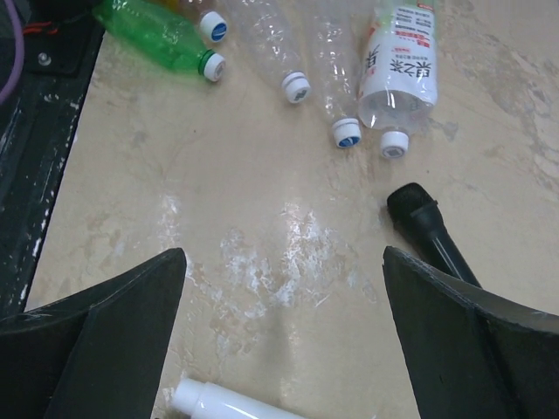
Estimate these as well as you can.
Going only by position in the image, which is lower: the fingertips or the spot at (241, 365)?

the spot at (241, 365)

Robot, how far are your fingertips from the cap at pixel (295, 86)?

roughly 11.4 in

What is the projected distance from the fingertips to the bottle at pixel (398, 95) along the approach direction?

roughly 10.0 in

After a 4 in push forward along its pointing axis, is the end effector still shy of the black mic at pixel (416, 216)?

yes

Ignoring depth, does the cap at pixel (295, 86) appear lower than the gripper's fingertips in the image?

no

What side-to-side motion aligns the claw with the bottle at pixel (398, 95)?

4.8 in right

